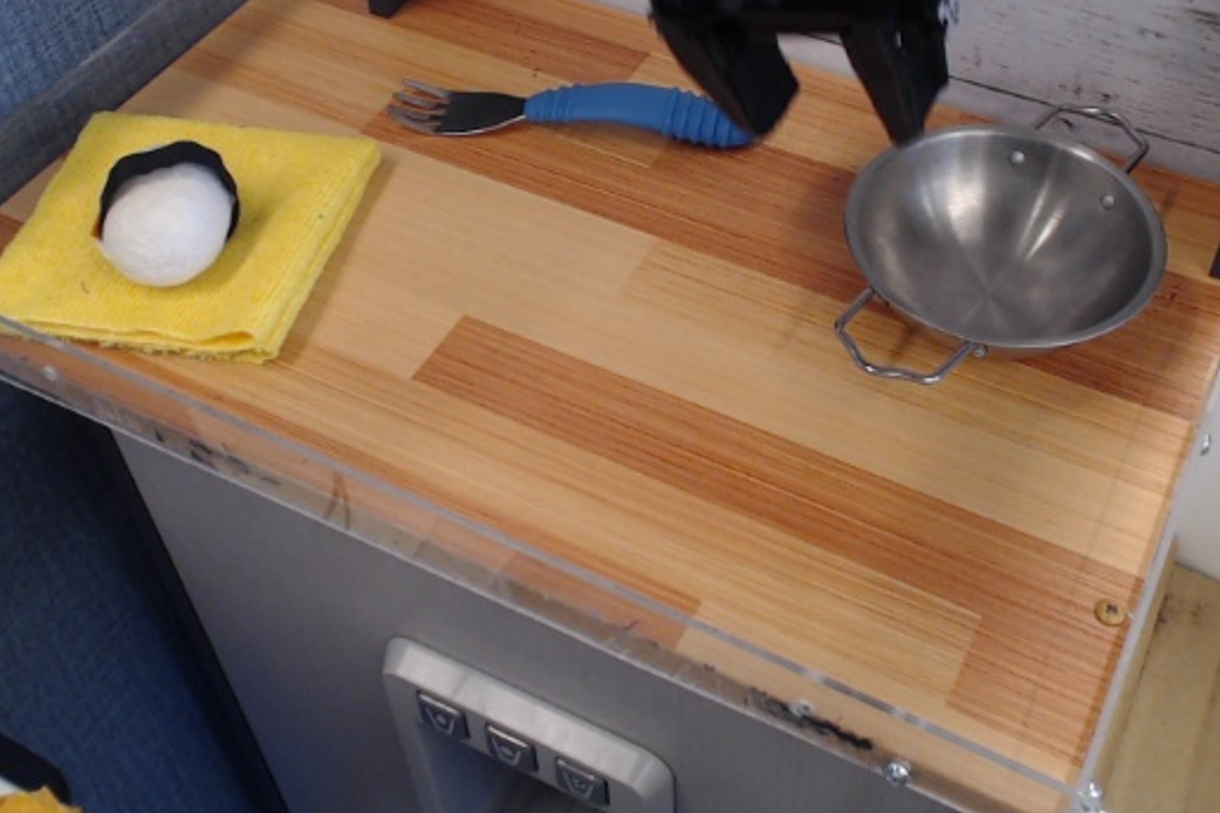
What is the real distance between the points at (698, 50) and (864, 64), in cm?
5.6
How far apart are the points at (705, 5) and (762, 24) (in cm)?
2.0
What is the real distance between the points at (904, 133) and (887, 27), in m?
0.044
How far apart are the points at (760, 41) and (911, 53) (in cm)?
6.7
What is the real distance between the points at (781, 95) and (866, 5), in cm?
7.6
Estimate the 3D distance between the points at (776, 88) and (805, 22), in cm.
5.1
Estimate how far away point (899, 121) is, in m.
0.413
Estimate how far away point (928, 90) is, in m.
0.422
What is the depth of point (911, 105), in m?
0.405
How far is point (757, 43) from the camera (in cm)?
44.7
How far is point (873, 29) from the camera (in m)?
0.383
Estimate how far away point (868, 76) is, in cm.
40.0
